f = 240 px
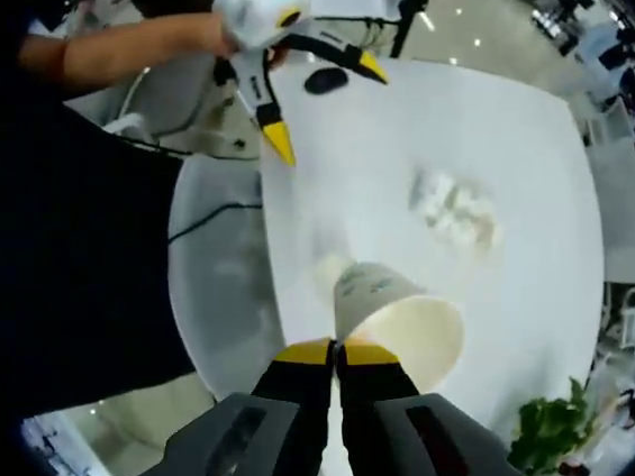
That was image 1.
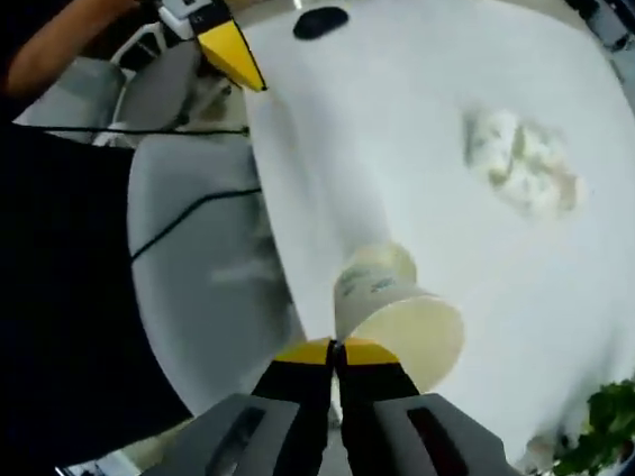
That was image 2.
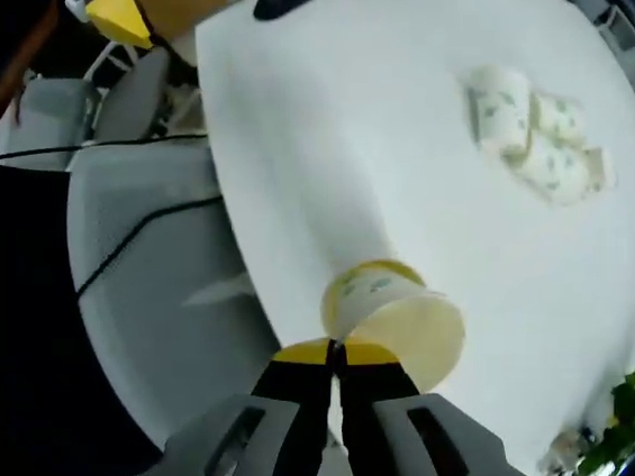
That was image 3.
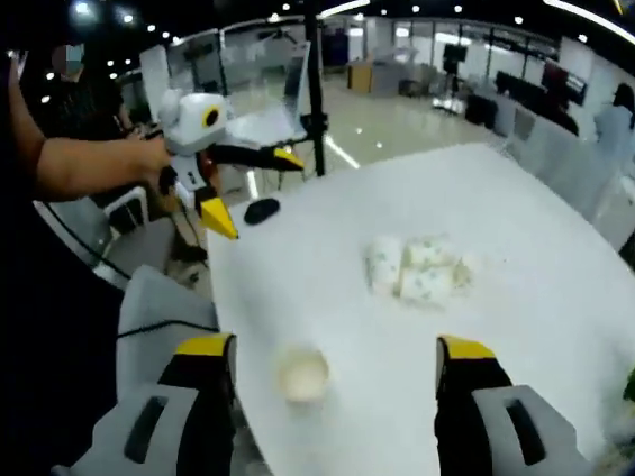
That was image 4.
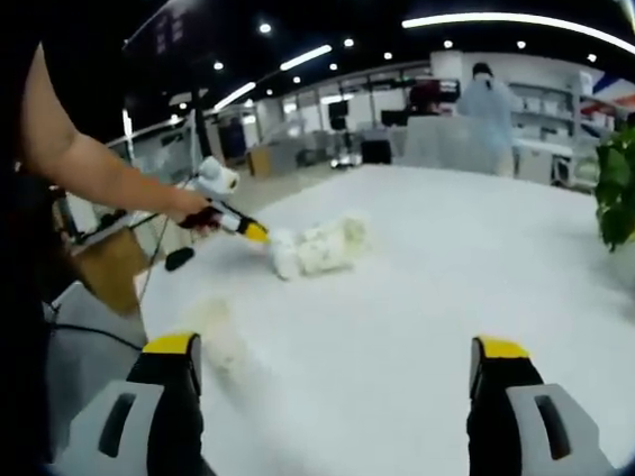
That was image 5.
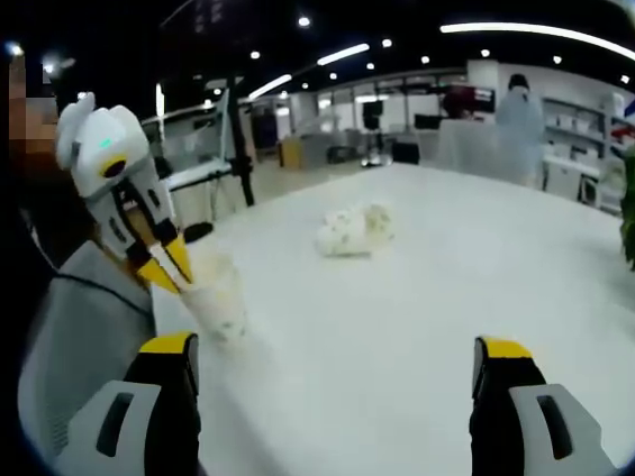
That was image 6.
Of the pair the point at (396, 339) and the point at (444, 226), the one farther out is the point at (444, 226).
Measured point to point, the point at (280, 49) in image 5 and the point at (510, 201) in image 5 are 478.6 centimeters apart.
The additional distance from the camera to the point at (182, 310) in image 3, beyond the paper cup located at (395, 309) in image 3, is 11.4 centimeters.
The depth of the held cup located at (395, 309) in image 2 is 9.2 centimeters.
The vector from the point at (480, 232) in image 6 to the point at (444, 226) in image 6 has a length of 8.6 centimeters.
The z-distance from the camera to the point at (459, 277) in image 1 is 42.9 centimeters.
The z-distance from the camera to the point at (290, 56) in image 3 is 23.2 centimeters.
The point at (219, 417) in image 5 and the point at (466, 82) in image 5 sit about 538.5 centimeters from each other.
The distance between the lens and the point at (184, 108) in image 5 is 484.1 centimeters.
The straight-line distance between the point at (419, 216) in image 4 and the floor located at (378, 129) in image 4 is 300.2 centimeters.
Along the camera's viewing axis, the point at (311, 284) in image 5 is 40.6 centimeters out.
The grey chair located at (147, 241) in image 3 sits 18.8 centimeters from the camera.
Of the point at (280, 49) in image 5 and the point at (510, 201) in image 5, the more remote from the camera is the point at (280, 49) in image 5.
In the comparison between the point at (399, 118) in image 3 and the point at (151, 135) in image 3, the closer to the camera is the point at (399, 118) in image 3.
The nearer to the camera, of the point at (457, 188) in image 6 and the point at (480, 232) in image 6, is the point at (480, 232) in image 6.
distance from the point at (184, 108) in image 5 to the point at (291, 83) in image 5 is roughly 287.8 centimeters
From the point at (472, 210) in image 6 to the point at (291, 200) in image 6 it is 55.8 centimeters.
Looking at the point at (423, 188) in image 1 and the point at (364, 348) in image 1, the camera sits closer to the point at (364, 348) in image 1.
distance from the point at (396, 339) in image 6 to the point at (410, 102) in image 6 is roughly 574.4 centimeters
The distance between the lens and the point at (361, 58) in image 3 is 21.8 centimeters.
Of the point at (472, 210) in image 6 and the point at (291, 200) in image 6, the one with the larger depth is the point at (291, 200) in image 6.
